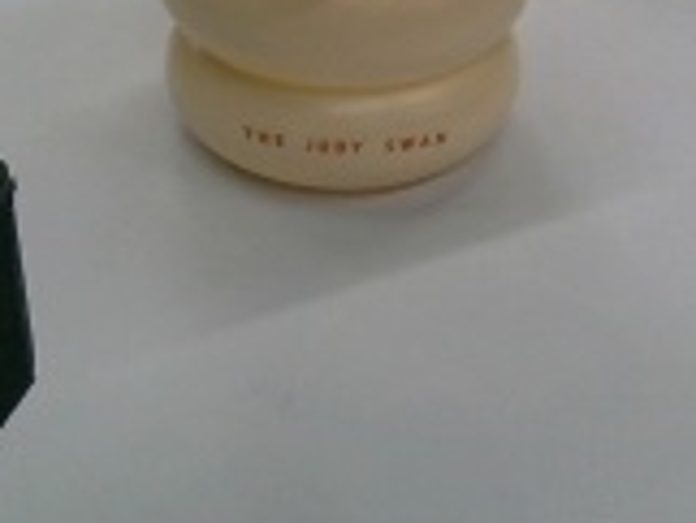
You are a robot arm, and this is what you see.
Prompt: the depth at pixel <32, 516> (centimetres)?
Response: 18.6cm

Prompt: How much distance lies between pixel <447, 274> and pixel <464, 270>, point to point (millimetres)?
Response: 5mm

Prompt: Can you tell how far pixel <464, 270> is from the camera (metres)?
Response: 0.237m

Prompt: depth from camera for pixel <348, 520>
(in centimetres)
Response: 18.4cm

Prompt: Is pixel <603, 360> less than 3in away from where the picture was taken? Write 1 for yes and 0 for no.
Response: 0

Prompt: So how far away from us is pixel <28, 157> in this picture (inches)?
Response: 10.7in

